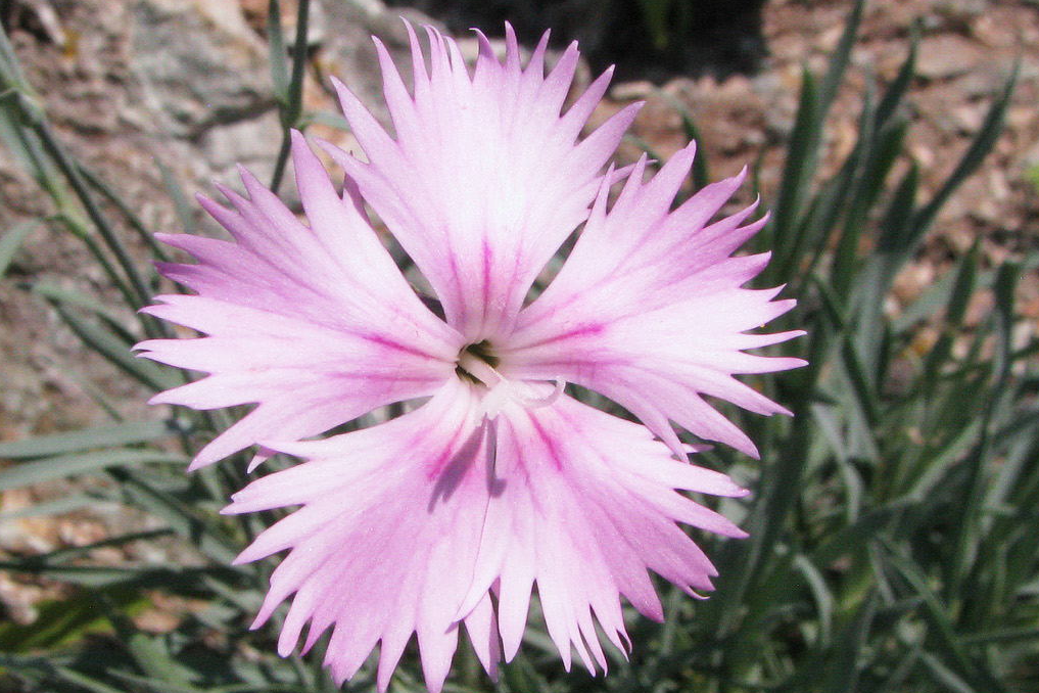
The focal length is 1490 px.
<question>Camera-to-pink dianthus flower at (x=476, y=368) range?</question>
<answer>0.086 m</answer>
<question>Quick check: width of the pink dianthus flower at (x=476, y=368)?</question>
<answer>0.036 m</answer>
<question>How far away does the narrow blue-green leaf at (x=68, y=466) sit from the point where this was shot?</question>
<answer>0.104 m</answer>
